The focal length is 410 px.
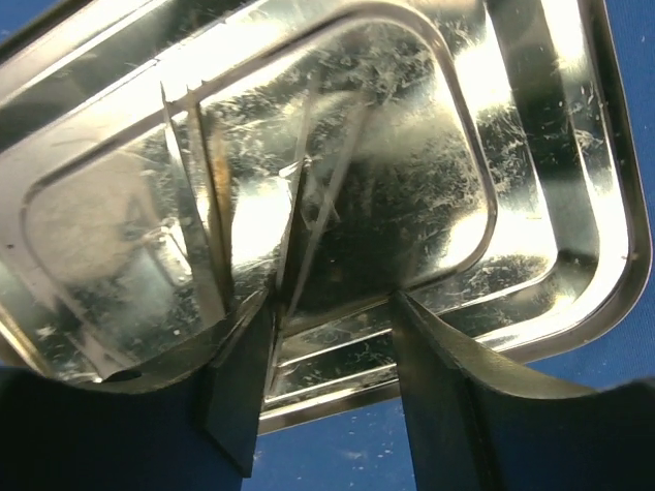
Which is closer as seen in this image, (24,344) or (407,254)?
(407,254)

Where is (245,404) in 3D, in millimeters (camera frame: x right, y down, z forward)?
(-21, 41, 104)

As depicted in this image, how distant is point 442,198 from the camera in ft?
0.434

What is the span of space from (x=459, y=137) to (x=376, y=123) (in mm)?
26

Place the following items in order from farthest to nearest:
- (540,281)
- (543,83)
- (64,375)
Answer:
(64,375) → (540,281) → (543,83)

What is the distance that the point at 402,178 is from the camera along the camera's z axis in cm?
13.1

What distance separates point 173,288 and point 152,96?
71 millimetres

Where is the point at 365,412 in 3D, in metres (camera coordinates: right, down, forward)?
(0.016, 0.073, 0.174)

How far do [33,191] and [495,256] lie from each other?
0.169m

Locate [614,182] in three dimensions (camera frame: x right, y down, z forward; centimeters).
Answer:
(8.8, -1.9, 12.2)

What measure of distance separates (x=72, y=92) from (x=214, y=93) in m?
0.049

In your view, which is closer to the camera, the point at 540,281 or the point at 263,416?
the point at 540,281

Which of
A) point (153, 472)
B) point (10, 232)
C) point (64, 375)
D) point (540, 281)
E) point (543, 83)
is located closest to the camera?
point (153, 472)

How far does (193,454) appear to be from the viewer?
67 millimetres

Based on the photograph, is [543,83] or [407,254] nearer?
[543,83]

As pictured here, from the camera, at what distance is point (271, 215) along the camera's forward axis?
0.468 feet

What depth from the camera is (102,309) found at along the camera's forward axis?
16.9cm

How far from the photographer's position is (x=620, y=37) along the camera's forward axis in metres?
0.111

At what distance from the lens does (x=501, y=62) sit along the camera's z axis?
11.4cm

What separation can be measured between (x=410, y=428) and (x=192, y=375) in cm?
6.7

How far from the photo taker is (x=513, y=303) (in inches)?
5.65

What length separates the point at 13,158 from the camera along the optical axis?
14.7 centimetres
